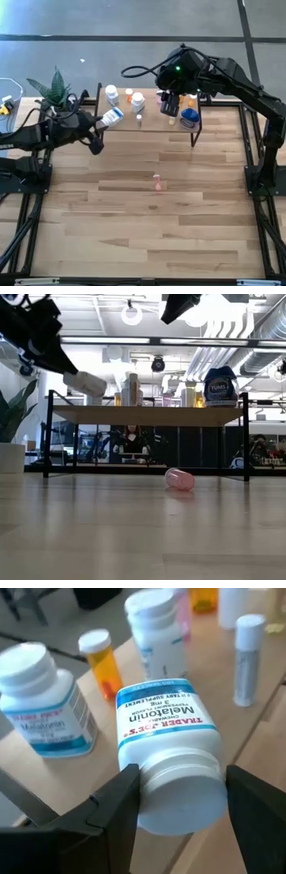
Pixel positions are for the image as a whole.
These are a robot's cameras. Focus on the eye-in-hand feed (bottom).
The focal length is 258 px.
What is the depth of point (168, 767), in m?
0.103
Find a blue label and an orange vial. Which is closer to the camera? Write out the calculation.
Blue label: pixel (161, 718), depth ≈ 11.7 cm
Orange vial: pixel (101, 659), depth ≈ 22.1 cm
Depths: 11.7 < 22.1
Closer to the camera: blue label
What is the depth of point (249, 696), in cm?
21.0
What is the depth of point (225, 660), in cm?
26.6
